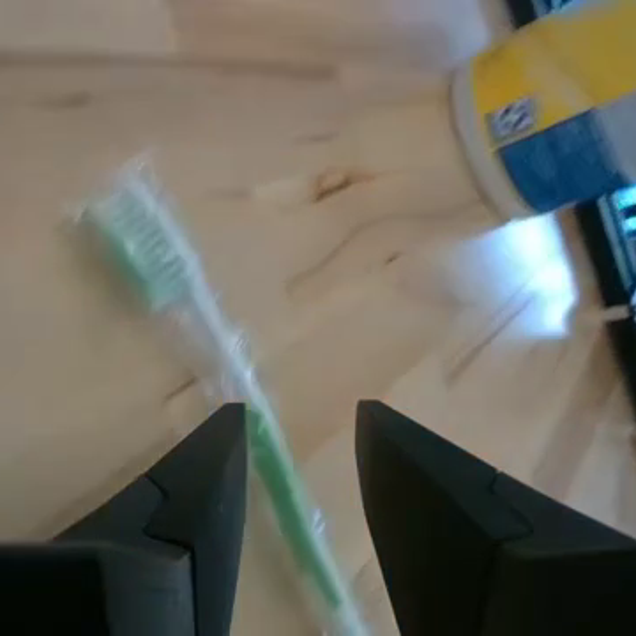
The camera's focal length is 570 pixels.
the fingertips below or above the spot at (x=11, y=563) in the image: above
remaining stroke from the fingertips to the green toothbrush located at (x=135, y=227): 50 millimetres
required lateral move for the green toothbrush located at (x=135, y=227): left
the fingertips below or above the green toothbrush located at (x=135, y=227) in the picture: below
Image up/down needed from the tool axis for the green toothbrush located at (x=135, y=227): up
